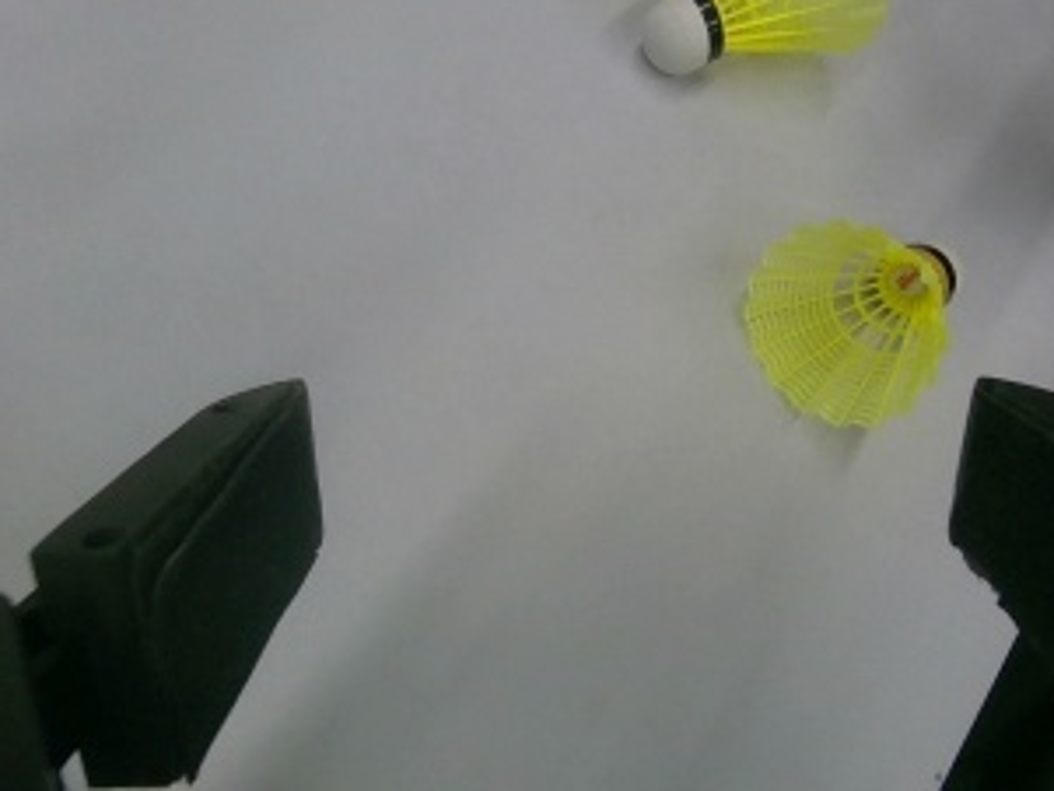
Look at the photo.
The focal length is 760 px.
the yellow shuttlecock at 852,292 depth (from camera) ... 26.1 cm
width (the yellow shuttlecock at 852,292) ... 6.1 cm
